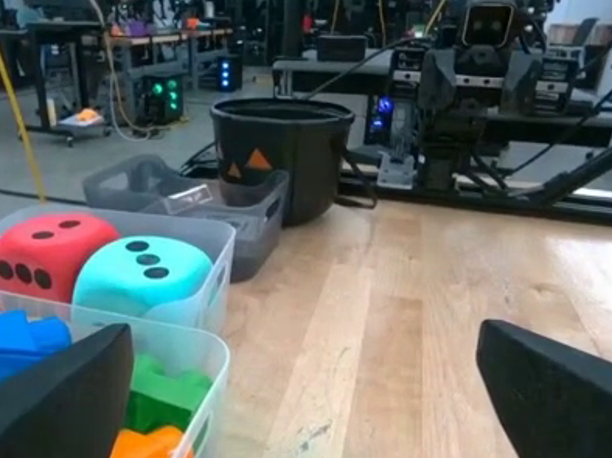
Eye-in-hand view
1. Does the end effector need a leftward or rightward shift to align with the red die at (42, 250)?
left
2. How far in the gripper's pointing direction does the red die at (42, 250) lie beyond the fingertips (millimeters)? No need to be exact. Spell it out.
two hundred forty-seven millimetres
